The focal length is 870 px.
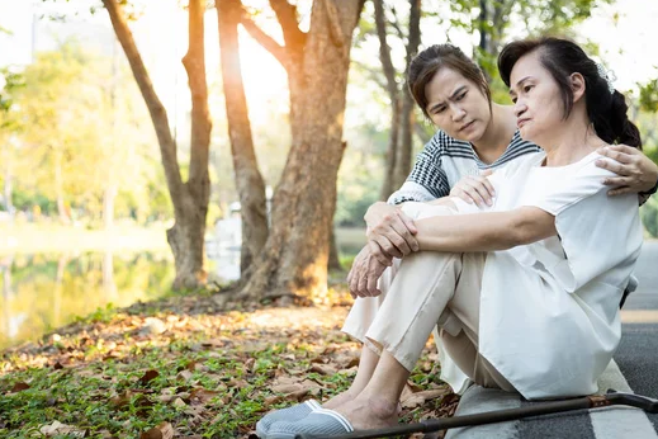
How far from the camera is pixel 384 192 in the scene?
16.3 meters

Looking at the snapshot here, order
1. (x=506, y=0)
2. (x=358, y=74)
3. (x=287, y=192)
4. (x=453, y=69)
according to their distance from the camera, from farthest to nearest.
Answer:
(x=358, y=74) → (x=506, y=0) → (x=287, y=192) → (x=453, y=69)

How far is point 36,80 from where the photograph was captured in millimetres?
39520

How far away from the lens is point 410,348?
308 cm

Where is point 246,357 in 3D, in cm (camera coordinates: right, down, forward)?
(-50, 83, 529)

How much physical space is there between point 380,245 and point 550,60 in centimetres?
98

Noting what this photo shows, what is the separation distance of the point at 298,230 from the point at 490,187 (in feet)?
15.9

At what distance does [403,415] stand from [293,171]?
5024 millimetres

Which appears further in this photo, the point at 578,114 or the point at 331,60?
the point at 331,60

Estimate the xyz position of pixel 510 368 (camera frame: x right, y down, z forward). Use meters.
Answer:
(0.64, 0.53, 3.06)

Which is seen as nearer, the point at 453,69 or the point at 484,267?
the point at 484,267

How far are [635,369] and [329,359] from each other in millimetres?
1833

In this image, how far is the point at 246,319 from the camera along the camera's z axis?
744 cm

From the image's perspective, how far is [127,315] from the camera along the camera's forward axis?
28.8 ft

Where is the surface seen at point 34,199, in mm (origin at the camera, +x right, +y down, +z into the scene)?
(-24161, -1612, 72227)

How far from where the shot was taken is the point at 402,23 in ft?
75.8

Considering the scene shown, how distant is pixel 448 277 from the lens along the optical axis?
3.12 m

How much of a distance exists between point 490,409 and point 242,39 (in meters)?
10.8

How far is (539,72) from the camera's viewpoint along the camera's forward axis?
3.36 meters

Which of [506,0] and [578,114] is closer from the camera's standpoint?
[578,114]

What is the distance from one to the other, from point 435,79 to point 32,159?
4040cm

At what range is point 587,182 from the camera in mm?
3063

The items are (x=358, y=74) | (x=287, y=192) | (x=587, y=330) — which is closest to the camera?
(x=587, y=330)
